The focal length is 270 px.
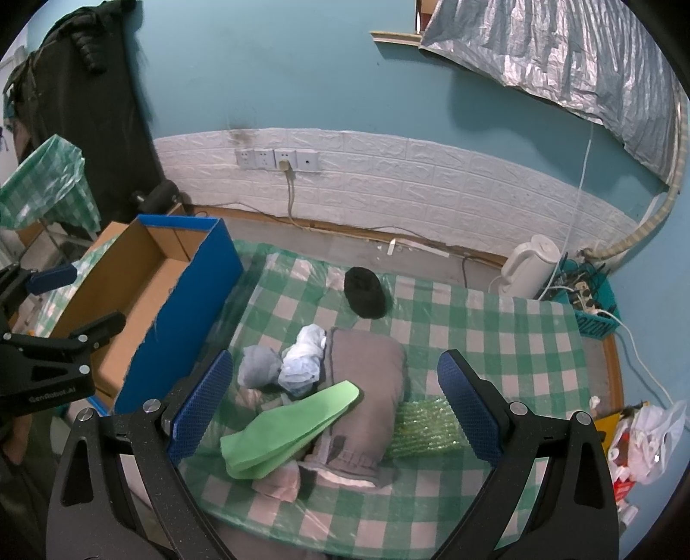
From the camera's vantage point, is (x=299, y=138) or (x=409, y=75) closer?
(x=409, y=75)

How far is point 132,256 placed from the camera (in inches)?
15.73

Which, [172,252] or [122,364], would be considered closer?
[122,364]

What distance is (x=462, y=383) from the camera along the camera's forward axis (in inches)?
3.31

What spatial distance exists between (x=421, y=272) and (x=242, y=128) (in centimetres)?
82.0

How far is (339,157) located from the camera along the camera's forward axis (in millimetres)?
803

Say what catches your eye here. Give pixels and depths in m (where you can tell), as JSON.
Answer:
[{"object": "plastic bag", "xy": [650, 435]}, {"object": "green checked cloth", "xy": [495, 344], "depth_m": 0.343}, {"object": "white kettle", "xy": [528, 269], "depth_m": 0.660}, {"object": "folded grey garment", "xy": [367, 383], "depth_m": 0.285}, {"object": "green foam sheet", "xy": [293, 422], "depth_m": 0.242}]

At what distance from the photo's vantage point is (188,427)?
6.6 cm

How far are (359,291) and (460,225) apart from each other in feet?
2.232

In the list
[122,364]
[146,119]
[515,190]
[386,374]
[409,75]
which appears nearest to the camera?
[386,374]

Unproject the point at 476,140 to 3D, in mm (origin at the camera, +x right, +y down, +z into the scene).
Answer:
(412, -400, 611)

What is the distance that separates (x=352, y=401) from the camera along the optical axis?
10.05 inches

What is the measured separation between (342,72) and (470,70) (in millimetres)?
352

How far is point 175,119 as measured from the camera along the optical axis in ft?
2.646

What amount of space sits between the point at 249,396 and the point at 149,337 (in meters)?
0.142

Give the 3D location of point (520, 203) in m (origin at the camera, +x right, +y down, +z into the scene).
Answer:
(0.615, -0.250, 0.695)

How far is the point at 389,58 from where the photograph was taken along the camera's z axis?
1.681 feet

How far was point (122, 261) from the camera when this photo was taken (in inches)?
14.87
